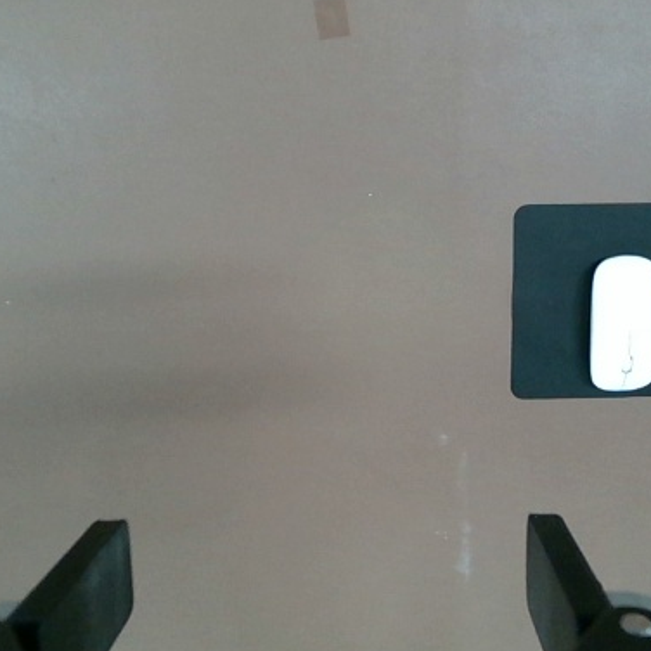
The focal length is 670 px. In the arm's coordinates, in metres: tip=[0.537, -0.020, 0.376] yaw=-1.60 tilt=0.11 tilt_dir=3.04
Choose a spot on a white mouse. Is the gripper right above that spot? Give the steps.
White mouse: at (629, 284)
Going straight down, the gripper lands at: (365, 260)
Gap right in the picture: about 0.211 m
Gap up in the picture: about -0.021 m
Picture right, in the arm's axes = (cos(yaw), sin(yaw)) = (cos(-1.60), sin(-1.60)) = (-0.029, -1.000)
Picture up, in the arm's axes = (-sin(yaw), cos(yaw)) = (1.000, -0.029)
Move = gap right * picture right + gap up * picture up = 0.211 * (-0.029, -1.000) + (-0.021) * (1.000, -0.029) = (-0.027, -0.210) m
Goal = tip + move = (0.537, -0.020) + (-0.027, -0.210) = (0.510, -0.230) m
Length of the move = sqrt((-0.027)^2 + (-0.210)^2) = 0.212 m
Lined up (within 0.02 m)? 0.212 >= 0.02, so no
